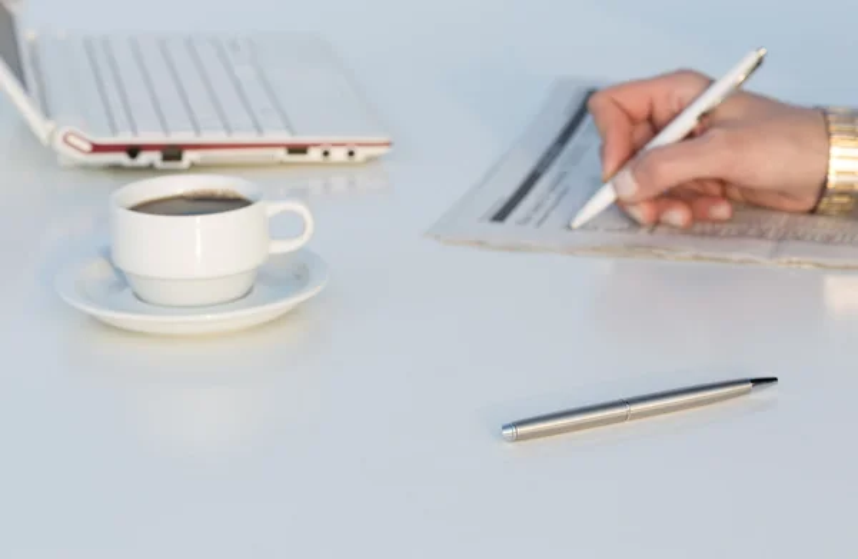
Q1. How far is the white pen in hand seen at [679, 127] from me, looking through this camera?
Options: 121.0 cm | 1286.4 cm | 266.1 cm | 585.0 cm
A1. 121.0 cm

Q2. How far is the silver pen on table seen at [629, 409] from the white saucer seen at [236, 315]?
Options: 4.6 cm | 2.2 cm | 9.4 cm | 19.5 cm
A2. 19.5 cm

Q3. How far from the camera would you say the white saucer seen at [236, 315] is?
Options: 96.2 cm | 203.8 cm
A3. 96.2 cm

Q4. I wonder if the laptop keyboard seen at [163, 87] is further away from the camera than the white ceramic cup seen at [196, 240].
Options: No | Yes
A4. Yes

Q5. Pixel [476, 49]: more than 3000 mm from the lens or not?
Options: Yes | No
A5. No

